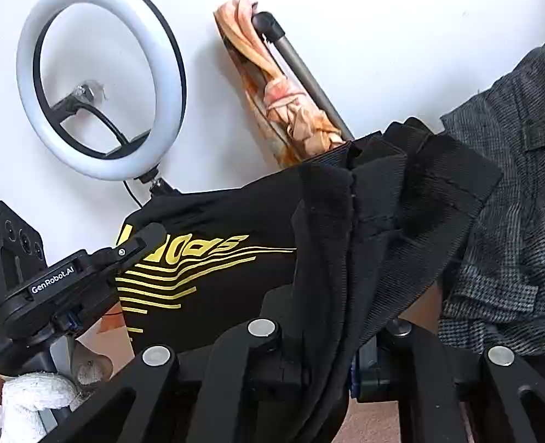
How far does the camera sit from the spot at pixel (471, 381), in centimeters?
Approximately 6.1 centimeters.
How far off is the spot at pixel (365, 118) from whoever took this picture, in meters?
Looks like 0.419 meters.
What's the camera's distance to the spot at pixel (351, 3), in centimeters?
Roughly 32.5 centimeters from the viewpoint.
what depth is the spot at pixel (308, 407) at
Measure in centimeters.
That's 7.5 centimeters.
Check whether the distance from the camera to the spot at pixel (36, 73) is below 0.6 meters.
Yes.
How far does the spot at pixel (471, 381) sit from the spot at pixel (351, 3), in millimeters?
Close to 394 millimeters.
